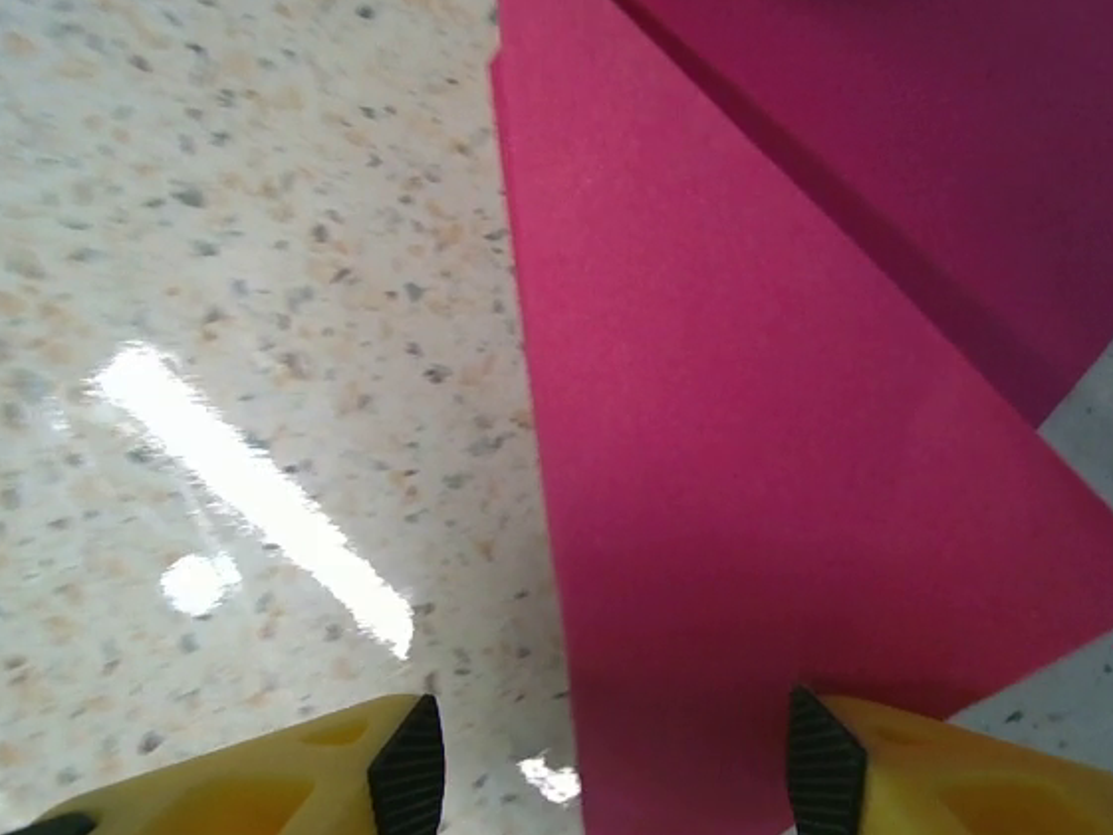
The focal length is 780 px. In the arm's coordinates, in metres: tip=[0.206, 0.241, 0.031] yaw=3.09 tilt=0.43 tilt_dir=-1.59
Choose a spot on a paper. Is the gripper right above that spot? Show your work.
Paper: at (794, 496)
Where the gripper would land: (619, 674)
Error right in the image ≈ 0.026 m
Error up in the image ≈ 0.026 m
Image right, in the arm's axes = (cos(yaw), sin(yaw)) = (cos(3.09), sin(3.09)) = (-0.999, 0.052)
Image up, in the arm's axes = (-sin(yaw), cos(yaw)) = (-0.052, -0.999)
Move = error right × image right + error up × image up = 0.026 × (-0.999, 0.052) + 0.026 × (-0.052, -0.999) = (-0.027, -0.025) m
Goal = tip + move = (0.206, 0.241) + (-0.027, -0.025) = (0.179, 0.216) m
Length of the move = √((-0.027)² + (-0.025)²) = 0.037 m
Lined up (within 0.02 m)? 0.037 ≥ 0.02, so no
